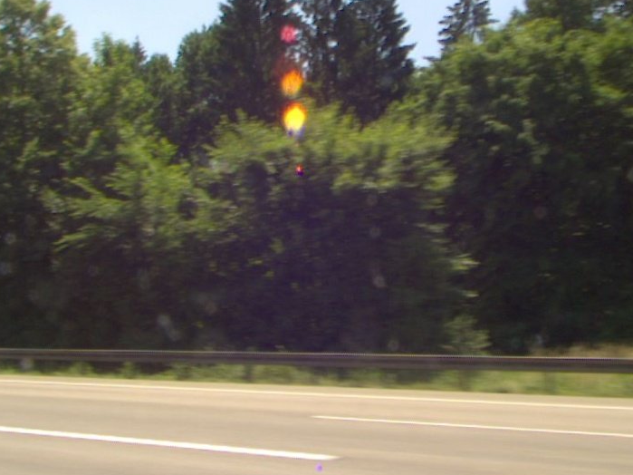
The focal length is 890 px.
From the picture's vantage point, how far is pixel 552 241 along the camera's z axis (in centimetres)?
3677

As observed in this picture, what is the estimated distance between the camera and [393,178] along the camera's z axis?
91.3 ft

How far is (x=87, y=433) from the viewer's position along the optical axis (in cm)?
1195

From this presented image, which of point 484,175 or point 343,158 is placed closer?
point 343,158

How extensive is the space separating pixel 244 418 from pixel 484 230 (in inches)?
930

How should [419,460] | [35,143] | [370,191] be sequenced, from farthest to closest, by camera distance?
[35,143], [370,191], [419,460]

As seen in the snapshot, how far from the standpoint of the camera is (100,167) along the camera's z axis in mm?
34242

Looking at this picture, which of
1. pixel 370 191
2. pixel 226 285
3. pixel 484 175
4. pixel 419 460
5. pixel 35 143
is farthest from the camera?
pixel 484 175

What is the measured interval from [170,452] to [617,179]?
31.4m

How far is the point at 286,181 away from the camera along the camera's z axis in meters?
30.2

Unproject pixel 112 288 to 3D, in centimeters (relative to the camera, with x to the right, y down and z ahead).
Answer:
(-744, 181, 3225)

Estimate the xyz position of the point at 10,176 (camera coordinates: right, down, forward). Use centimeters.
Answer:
(-1215, -230, 3528)

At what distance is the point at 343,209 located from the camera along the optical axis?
27.7 metres

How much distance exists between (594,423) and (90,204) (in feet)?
69.6

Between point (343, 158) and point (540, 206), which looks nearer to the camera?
point (343, 158)

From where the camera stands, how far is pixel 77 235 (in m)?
33.0

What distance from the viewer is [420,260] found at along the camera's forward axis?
26.7 m

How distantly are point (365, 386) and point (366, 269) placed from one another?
6758 mm

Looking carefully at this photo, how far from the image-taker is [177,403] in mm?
16324

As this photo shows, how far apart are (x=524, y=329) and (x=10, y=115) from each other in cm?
2167

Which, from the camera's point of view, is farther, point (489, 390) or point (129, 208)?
point (129, 208)

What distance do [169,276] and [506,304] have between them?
570 inches

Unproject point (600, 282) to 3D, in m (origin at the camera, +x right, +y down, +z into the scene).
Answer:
(11.41, 1.77, 35.93)
